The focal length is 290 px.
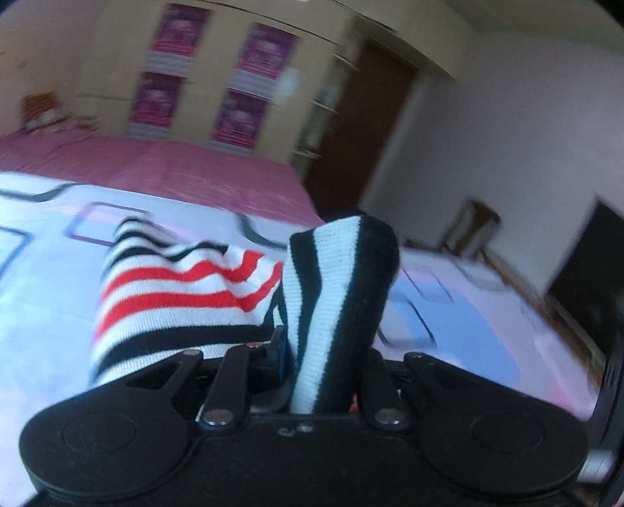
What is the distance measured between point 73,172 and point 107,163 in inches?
8.10

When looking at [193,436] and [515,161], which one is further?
[515,161]

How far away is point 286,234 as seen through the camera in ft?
1.712

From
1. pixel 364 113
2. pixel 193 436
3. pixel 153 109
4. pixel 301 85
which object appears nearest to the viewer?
pixel 193 436

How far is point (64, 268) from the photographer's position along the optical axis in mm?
239

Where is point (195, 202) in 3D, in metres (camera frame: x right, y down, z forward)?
(-0.412, -0.235, 1.032)

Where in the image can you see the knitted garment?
(187, 296)

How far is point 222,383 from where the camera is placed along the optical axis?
74 millimetres

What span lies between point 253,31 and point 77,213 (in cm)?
230.4

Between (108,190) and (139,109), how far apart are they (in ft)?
6.855

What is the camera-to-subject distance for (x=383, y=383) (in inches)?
2.98

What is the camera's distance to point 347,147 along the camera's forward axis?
3095 mm

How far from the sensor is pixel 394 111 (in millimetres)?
2964

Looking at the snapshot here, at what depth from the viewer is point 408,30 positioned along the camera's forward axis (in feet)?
6.411

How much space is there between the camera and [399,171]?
307.2 centimetres

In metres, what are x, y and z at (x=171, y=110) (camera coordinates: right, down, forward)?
(-1.082, -1.264, 1.950)

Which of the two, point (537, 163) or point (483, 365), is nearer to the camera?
point (483, 365)

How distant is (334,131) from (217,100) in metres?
1.368
